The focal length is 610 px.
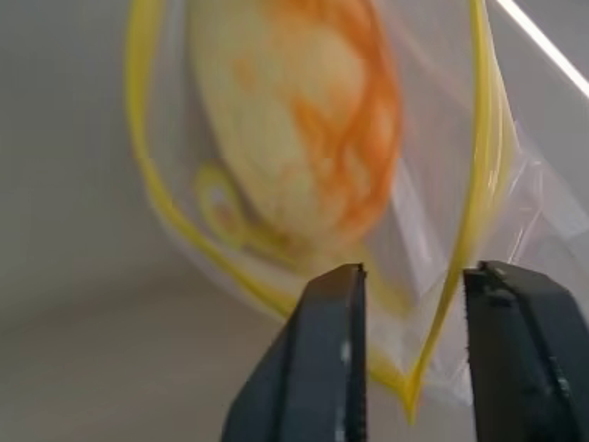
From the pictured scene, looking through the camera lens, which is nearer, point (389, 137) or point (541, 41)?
point (389, 137)

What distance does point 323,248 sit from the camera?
0.154 meters

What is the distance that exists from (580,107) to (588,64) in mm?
55

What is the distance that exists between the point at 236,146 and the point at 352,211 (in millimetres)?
32

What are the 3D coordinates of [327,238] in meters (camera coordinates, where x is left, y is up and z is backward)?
(-0.009, -0.004, -0.152)

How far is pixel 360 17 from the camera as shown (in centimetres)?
14.2

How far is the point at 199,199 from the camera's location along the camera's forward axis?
0.539 ft

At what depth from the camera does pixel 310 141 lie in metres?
0.141

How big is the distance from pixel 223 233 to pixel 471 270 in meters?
0.084

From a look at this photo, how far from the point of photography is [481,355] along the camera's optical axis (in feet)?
0.262

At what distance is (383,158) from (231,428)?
3.64 inches

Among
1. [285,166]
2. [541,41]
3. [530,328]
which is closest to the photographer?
[530,328]

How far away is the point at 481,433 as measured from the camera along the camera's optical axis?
7.9 cm

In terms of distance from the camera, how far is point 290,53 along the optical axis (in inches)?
5.44

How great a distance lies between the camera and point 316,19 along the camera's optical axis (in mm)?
138

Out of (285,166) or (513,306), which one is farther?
(285,166)

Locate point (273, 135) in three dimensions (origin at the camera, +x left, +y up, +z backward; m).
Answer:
(0.004, 0.020, -0.142)

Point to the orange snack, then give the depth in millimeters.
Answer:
(298, 72), 138 millimeters
